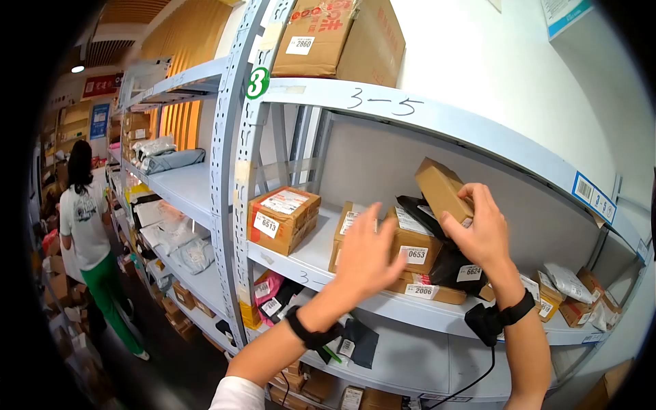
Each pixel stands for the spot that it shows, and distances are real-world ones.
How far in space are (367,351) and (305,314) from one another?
44.9 centimetres

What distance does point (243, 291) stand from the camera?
535 millimetres

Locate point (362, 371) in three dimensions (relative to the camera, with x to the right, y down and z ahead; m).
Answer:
(0.040, 0.491, 0.523)

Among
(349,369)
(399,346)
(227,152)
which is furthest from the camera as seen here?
(399,346)

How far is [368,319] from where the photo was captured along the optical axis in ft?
2.43

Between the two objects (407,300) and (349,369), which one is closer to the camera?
(407,300)

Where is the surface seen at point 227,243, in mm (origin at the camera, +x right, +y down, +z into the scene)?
(-342, 81, 516)

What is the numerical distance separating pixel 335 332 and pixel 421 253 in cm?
22.6

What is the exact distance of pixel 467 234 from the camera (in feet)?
0.82

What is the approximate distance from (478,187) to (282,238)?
1.240 ft

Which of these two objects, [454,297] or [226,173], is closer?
[454,297]

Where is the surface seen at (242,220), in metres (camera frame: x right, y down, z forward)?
(-0.248, 0.015, 0.445)

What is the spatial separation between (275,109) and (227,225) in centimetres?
32.7

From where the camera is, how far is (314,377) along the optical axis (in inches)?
27.20

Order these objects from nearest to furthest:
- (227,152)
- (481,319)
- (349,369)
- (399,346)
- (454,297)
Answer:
(481,319), (454,297), (227,152), (349,369), (399,346)

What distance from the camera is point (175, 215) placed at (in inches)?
44.85

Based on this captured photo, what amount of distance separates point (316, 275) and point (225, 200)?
0.983ft

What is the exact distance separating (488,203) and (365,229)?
0.18m

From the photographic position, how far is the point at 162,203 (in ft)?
3.58

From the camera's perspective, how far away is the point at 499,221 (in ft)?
0.78

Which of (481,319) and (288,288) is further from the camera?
(288,288)

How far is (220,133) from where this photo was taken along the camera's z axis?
39.5 centimetres

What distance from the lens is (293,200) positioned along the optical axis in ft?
1.56
